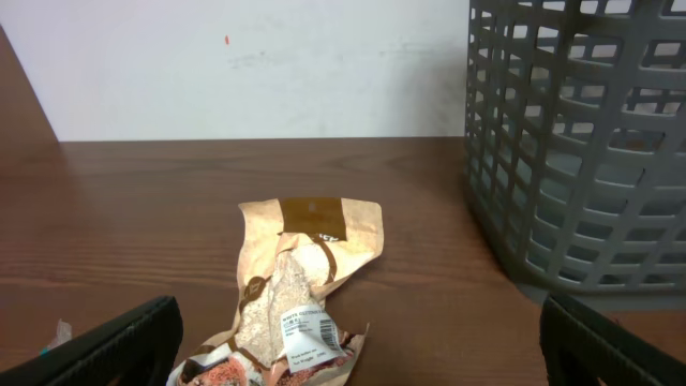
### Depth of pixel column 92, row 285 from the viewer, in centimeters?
33.4

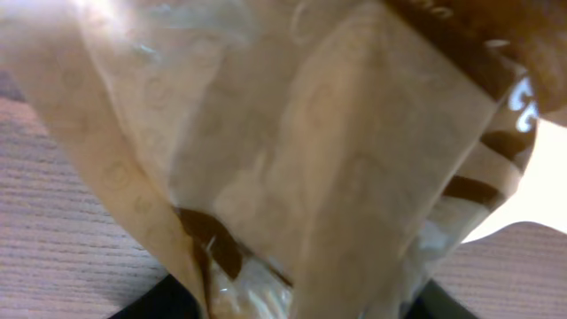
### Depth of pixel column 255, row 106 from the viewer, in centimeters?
7.0

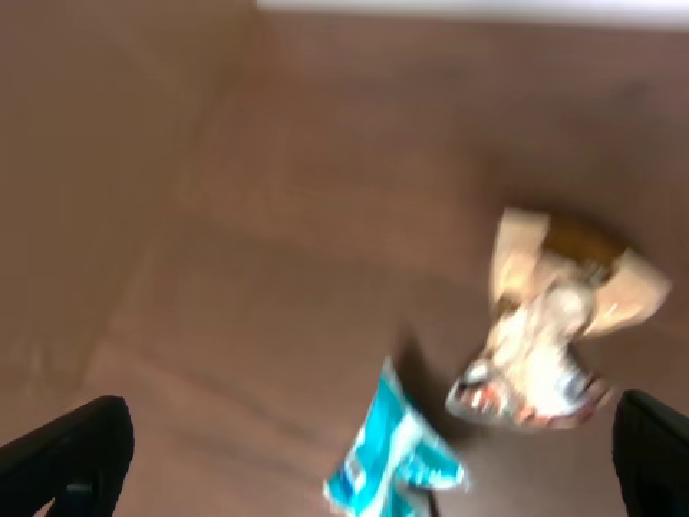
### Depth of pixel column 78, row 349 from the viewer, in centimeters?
59.5

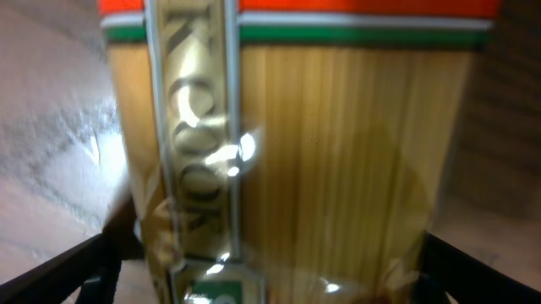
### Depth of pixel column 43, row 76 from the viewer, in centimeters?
7.9

